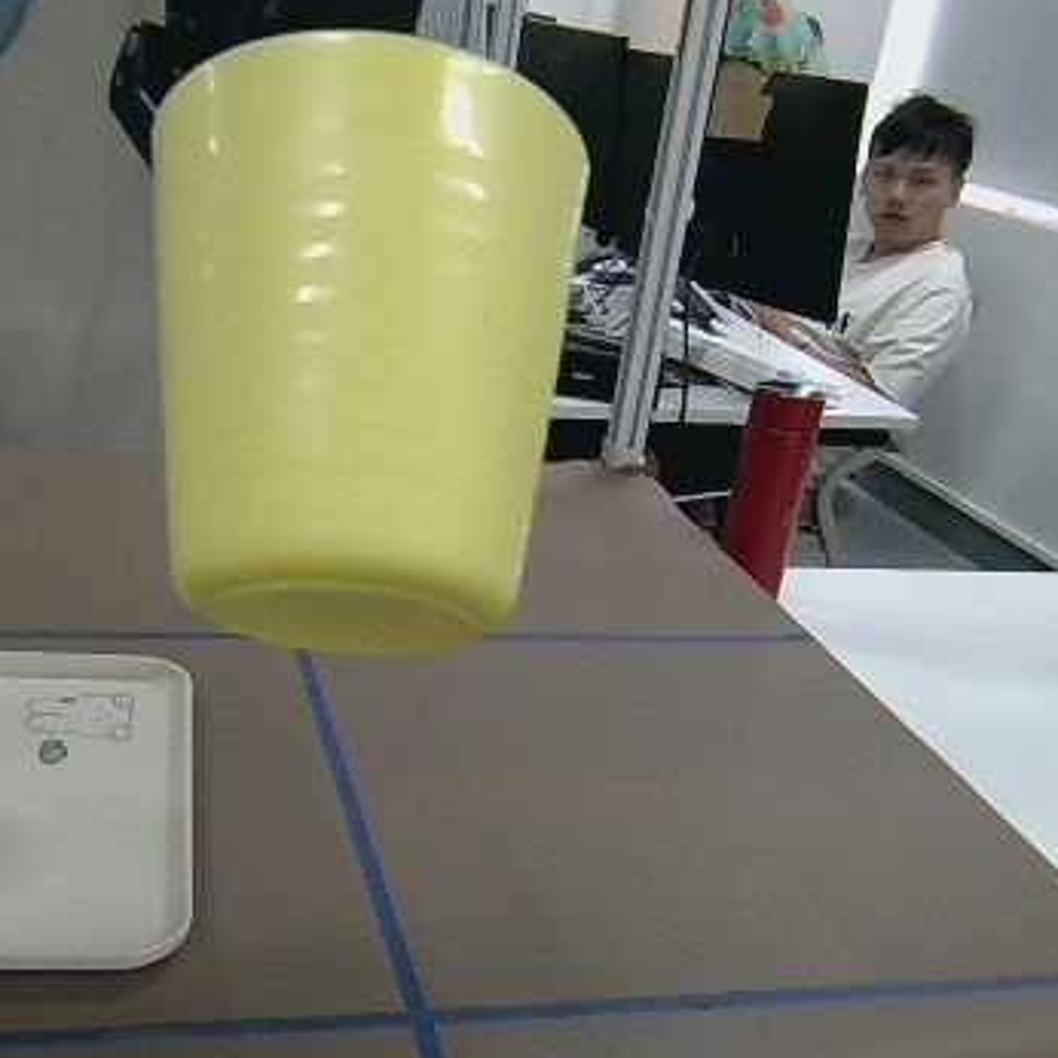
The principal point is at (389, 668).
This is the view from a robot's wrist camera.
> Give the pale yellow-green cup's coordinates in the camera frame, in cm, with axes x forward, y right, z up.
(24.7, -0.4, 8.3)
